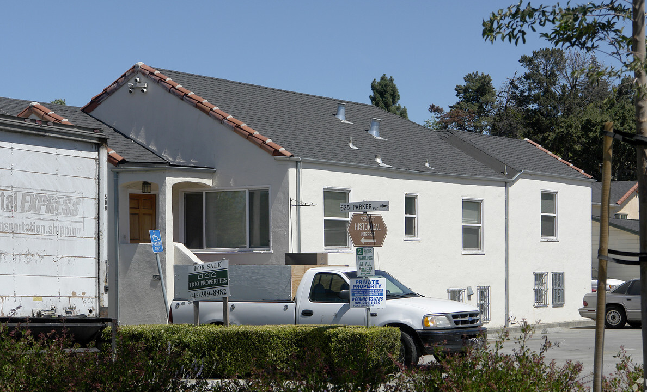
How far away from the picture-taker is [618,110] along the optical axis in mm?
52953

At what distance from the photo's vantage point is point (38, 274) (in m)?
9.92

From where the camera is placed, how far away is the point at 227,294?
1182 centimetres

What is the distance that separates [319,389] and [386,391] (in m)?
0.54

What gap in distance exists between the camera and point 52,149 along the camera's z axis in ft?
33.3

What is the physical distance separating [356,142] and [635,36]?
50.6ft

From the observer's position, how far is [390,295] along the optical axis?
13.6 m

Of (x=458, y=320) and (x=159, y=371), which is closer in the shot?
(x=159, y=371)

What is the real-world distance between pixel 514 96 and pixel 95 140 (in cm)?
5639

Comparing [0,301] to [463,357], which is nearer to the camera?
[463,357]

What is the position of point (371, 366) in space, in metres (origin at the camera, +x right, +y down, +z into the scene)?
(0.41, 1.46, 6.75)

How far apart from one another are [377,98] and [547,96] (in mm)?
13017

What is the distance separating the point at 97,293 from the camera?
10.6 meters

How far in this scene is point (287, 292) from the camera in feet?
45.0

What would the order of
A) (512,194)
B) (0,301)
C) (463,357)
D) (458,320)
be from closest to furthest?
(463,357) → (0,301) → (458,320) → (512,194)

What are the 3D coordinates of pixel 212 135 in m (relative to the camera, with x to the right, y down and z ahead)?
(-2.76, -1.50, 19.62)

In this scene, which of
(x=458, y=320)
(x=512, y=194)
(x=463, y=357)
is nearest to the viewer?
(x=463, y=357)

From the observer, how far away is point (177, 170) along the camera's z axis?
1872cm

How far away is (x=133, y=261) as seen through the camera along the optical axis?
18.6m

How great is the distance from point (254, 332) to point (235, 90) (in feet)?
40.5

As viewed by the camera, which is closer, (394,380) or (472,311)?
(394,380)

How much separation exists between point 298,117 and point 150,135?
13.7ft

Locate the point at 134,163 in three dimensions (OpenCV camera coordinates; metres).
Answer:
(-4.55, -0.79, 18.90)
